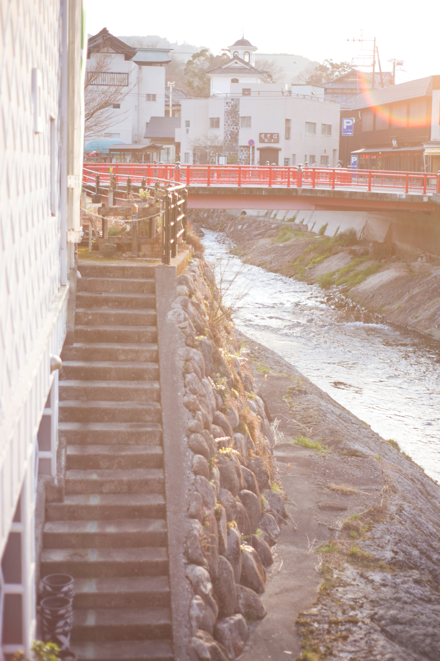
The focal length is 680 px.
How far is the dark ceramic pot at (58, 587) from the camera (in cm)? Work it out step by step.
Opposite edges: (42, 587), (73, 587)
Physical size ≈ 30.0 cm
Size in the image = 73 - 42 = 31 px
Distance = focal length · physical size / size in the image = 680 · 30.0 / 31 = 658.1 cm
